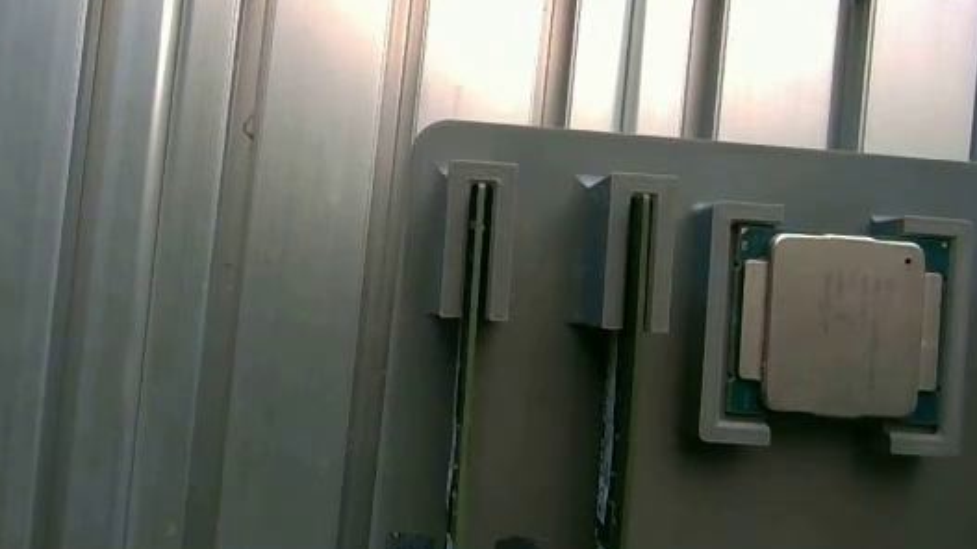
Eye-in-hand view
Planning a pinch grasp: is the square silver processor narrower than the 20mm finger gap?
No.
